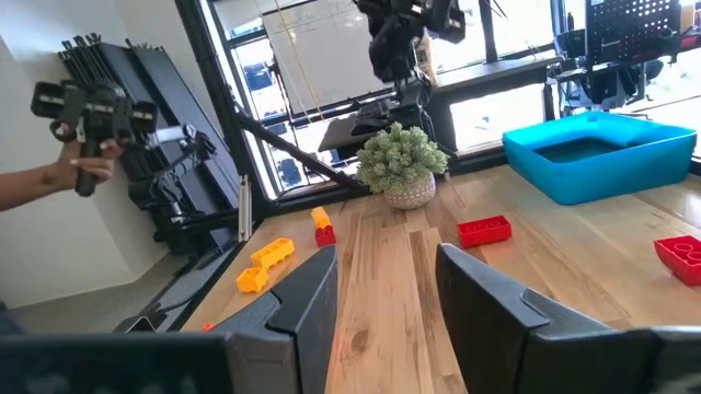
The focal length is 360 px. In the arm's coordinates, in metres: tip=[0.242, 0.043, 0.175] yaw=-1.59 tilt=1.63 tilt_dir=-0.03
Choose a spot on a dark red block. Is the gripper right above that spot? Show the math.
Dark red block: at (483, 231)
Going straight down, the gripper lands: below the picture
Gap right in the picture ≈ 0.118 m
Gap up in the picture ≈ 0.331 m
Picture right, in the arm's axes = (cos(yaw), sin(yaw)) = (cos(-1.59), sin(-1.59)) = (-0.019, -1.000)
Picture up, in the arm's axes = (-sin(yaw), cos(yaw)) = (1.000, -0.019)
Move = gap right × picture right + gap up × picture up = 0.118 × (-0.019, -1.000) + 0.331 × (1.000, -0.019) = (0.329, -0.124) m
Goal = tip + move = (0.242, 0.043) + (0.329, -0.124) = (0.571, -0.081) m
Distance to move = √(0.329² + (-0.124)²) = 0.352 m
Lined up (within 0.02 m)? 0.352 ≥ 0.02, so no
